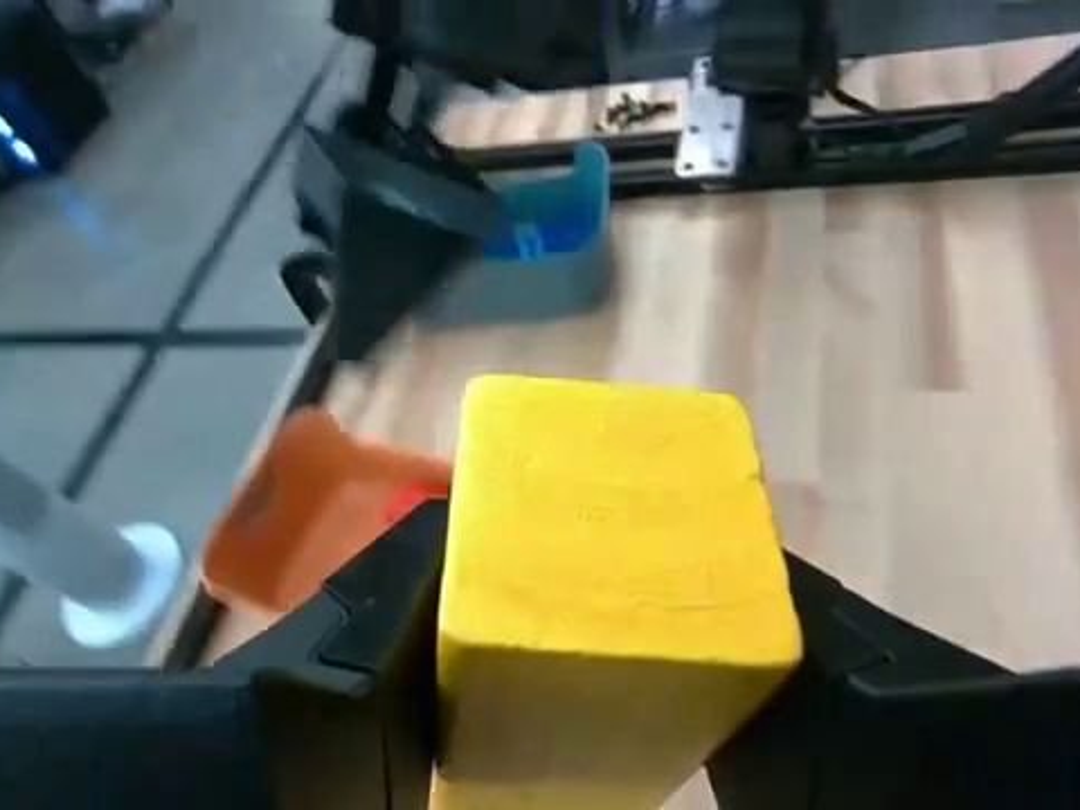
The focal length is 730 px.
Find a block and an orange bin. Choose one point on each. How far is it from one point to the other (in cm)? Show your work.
Block: pixel (622, 642), depth ≈ 5.6 cm
Orange bin: pixel (331, 487), depth ≈ 56.3 cm
Offset across the image ≈ 13.8 cm
Depth offset = 56.3 - 5.6 = 50.7 cm
Distance = √(offset across the image² + depth offset²) = √(13.8² + 50.7²) = 52.5 cm
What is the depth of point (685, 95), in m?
0.771
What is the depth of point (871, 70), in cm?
69.4
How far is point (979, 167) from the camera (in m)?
0.578
